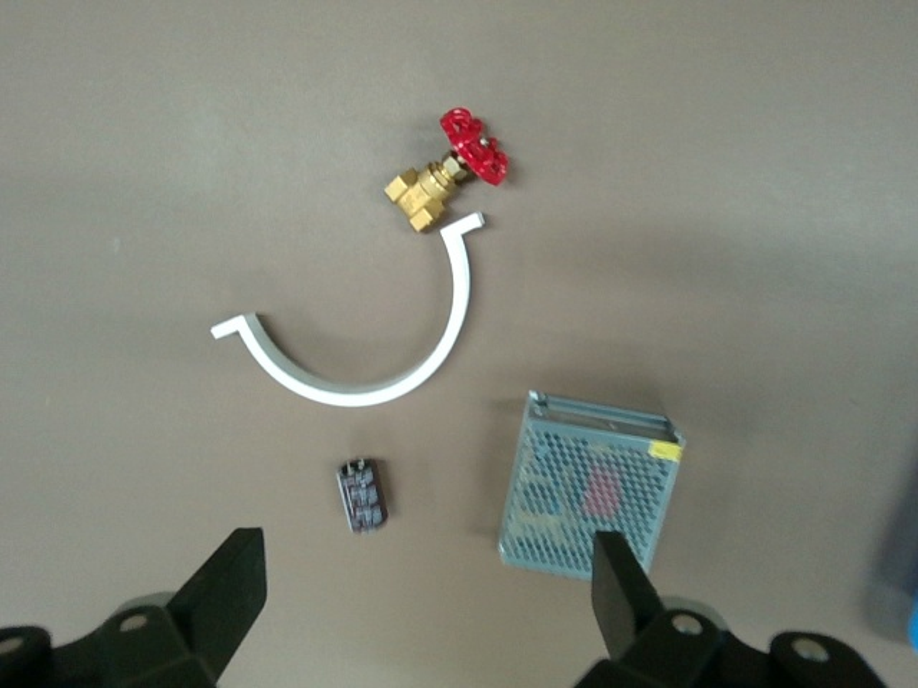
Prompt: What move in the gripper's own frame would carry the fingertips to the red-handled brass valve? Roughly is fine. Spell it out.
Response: Left: two centimetres, then up: fourteen centimetres, then forward: nineteen centimetres.

